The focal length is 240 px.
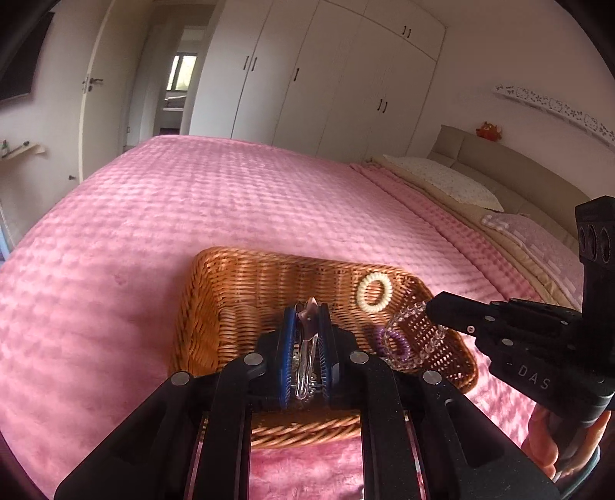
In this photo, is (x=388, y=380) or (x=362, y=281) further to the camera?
(x=362, y=281)

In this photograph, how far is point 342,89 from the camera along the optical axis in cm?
165.7

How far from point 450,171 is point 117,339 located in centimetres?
150.4

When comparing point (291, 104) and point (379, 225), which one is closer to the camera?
point (379, 225)

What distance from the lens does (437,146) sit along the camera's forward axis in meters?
1.56

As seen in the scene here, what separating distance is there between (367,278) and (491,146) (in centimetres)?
168.2

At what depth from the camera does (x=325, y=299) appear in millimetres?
284

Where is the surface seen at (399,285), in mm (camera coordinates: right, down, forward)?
(129, 43, 312)

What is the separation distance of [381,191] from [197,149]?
80.2cm

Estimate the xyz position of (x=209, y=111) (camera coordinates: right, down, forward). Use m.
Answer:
(-0.755, -1.111, 1.480)

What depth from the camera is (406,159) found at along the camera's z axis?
1339mm

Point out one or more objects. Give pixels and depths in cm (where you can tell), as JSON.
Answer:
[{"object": "purple coil tie", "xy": [396, 340]}, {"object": "pink blanket", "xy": [191, 200], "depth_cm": 42.3}, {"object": "clear bead bracelet", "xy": [415, 339]}, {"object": "wicker basket", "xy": [246, 277], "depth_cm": 25.3}, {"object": "silver hair clip", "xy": [306, 346], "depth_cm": 11.5}, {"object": "cream coil hair tie", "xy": [374, 289]}]

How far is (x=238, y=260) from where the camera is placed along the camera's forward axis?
245 millimetres

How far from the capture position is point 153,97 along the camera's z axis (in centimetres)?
231.8

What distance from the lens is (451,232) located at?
78.1cm

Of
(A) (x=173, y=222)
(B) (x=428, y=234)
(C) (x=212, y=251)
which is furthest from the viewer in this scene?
(B) (x=428, y=234)

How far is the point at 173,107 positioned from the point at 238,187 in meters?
4.50

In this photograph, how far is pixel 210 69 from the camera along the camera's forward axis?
4.150 feet
